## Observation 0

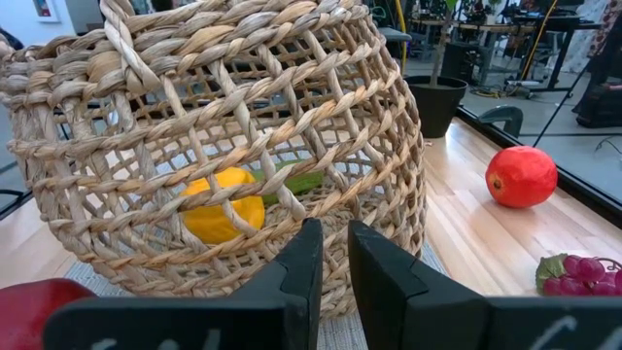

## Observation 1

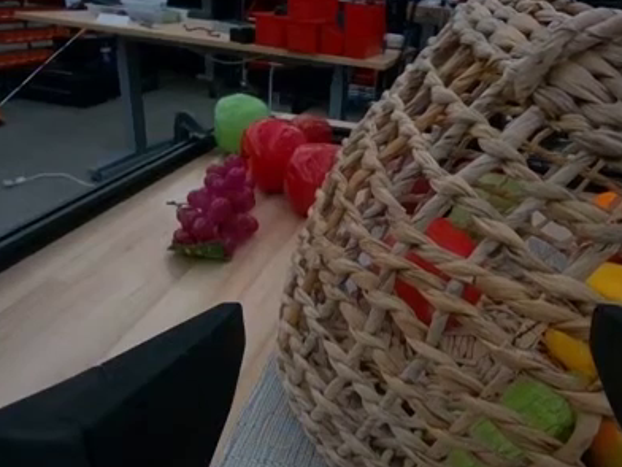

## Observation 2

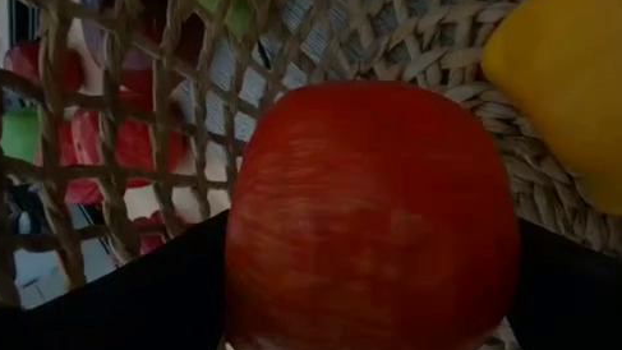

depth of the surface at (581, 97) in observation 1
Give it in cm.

I'd estimate 13.5cm.

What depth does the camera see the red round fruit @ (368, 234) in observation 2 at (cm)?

Roughly 7.7cm.

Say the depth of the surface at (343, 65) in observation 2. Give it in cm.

About 20.6cm from the camera.

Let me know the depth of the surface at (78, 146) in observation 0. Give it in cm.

About 12.2cm from the camera.

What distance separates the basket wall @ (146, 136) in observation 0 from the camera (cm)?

I'd say 11.9cm.

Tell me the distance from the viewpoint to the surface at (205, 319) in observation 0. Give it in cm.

Roughly 3.5cm.

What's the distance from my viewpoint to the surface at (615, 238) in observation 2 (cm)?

Looks like 15.8cm.

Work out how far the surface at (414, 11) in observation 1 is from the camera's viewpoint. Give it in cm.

222.0cm from the camera.

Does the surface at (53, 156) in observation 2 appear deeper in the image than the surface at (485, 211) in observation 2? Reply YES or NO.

YES

